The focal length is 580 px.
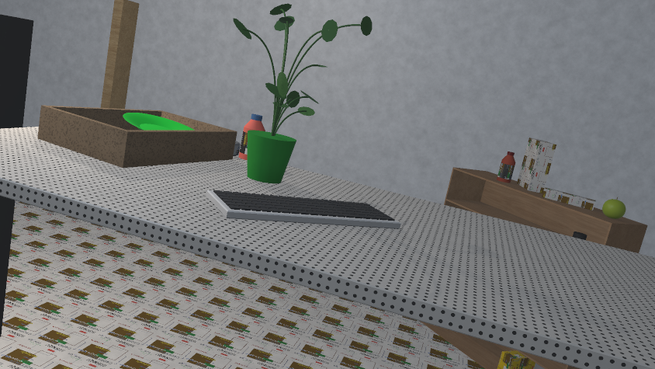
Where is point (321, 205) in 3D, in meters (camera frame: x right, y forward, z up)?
(-0.011, 1.127, -0.041)

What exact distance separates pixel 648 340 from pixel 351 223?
1.666ft

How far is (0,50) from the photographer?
64.81 inches

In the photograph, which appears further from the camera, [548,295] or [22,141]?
[22,141]

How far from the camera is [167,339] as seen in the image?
2149 millimetres

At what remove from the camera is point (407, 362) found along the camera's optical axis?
2367 millimetres

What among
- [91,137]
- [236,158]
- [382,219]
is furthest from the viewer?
[236,158]

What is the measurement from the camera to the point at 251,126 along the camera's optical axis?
1528 mm

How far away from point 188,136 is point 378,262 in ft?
2.060

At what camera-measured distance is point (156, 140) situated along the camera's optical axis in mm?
1233

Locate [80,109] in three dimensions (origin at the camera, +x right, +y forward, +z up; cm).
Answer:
(-57.6, 133.6, 17.5)

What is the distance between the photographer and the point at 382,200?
1.381 metres

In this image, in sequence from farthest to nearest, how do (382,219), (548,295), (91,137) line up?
(91,137) → (382,219) → (548,295)

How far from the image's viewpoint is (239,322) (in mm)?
2402

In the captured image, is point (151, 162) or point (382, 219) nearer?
point (382, 219)

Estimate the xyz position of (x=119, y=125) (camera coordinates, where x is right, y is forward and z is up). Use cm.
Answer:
(-52.7, 145.8, 15.0)

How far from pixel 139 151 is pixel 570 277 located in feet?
2.874

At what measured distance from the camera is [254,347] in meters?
2.223

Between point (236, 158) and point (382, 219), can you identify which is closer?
point (382, 219)

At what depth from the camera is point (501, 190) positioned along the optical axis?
273.7cm

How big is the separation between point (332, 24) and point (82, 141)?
58.4cm

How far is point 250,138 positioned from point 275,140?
0.063 m

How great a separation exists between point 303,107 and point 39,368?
3.936ft
